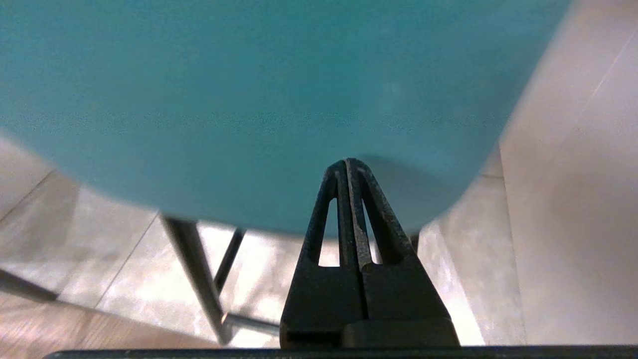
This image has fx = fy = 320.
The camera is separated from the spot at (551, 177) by 56.0 centimeters.
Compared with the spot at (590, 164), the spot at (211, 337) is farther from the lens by 27.8 centimeters.
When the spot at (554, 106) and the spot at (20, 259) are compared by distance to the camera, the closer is the spot at (554, 106).
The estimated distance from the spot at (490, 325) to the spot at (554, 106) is 45.8 centimeters.
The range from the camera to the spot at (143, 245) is 90.2 centimeters.
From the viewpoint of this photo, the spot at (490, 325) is 68.5 centimeters away.
